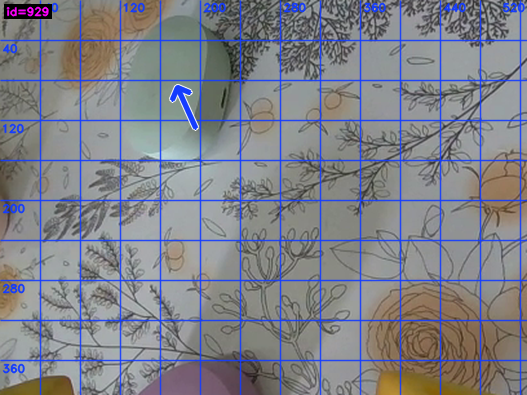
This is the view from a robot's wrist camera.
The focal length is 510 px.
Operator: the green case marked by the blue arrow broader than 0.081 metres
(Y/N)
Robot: N
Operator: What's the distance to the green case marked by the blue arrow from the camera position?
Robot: 0.200 metres
